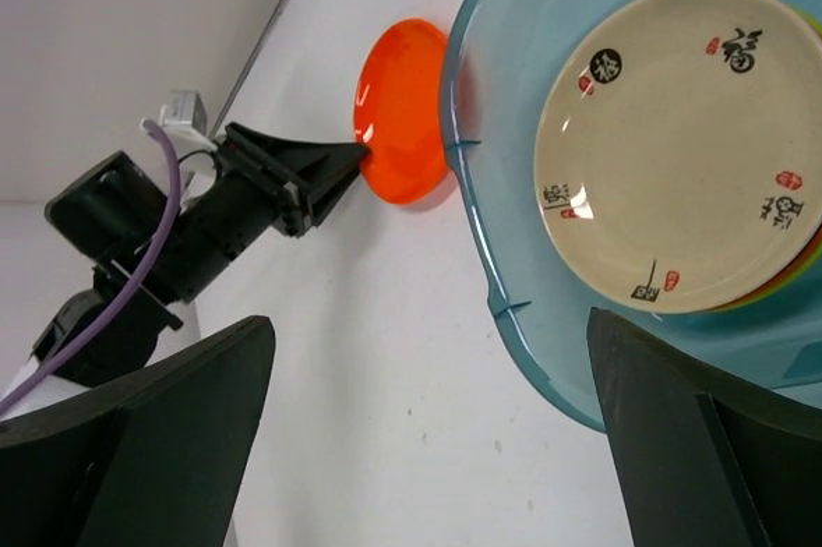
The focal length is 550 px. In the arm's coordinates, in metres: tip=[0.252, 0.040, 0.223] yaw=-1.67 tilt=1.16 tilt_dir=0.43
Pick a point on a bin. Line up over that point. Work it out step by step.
Bin: pixel (517, 292)
Spot straight below the gripper: (693, 300)
Offset right in the picture ≈ -0.082 m
Offset up in the picture ≈ 0.003 m
Picture right, in the arm's axes = (cos(yaw), sin(yaw)) = (cos(-1.67), sin(-1.67)) = (-0.099, -0.995)
Picture up, in the arm's axes = (-sin(yaw), cos(yaw)) = (0.995, -0.099)
Move = offset right × picture right + offset up × picture up = -0.082 × (-0.099, -0.995) + 0.003 × (0.995, -0.099) = (0.011, 0.081) m
Goal = tip + move = (0.252, 0.040) + (0.011, 0.081) = (0.263, 0.121) m
Distance to move = √(0.011² + 0.081²) = 0.082 m
Already lined up (within 0.02 m)? 0.082 ≥ 0.02, so no
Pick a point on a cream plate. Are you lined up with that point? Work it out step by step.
Cream plate: pixel (694, 150)
Spot straight below the gripper: (693, 300)
Offset right in the picture ≈ -0.002 m
Offset up in the picture ≈ 0.069 m
Picture right, in the arm's axes = (cos(yaw), sin(yaw)) = (cos(-1.67), sin(-1.67)) = (-0.099, -0.995)
Picture up, in the arm's axes = (-sin(yaw), cos(yaw)) = (0.995, -0.099)
Move = offset right × picture right + offset up × picture up = -0.002 × (-0.099, -0.995) + 0.069 × (0.995, -0.099) = (0.069, -0.005) m
Goal = tip + move = (0.252, 0.040) + (0.069, -0.005) = (0.321, 0.035) m
Distance to move = √(0.069² + (-0.005)²) = 0.069 m
Lined up (within 0.02 m)? 0.069 ≥ 0.02, so no
